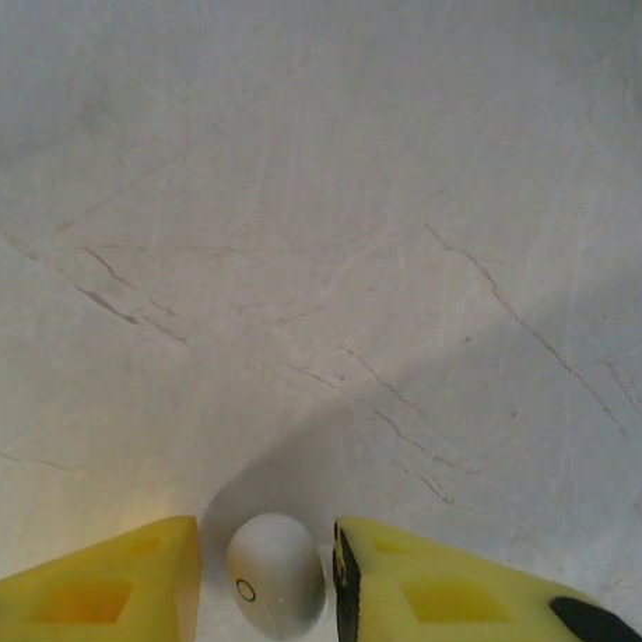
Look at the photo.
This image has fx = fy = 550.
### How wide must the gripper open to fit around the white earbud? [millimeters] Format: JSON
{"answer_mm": 16}

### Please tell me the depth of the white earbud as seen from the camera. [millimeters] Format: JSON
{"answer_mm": 88}

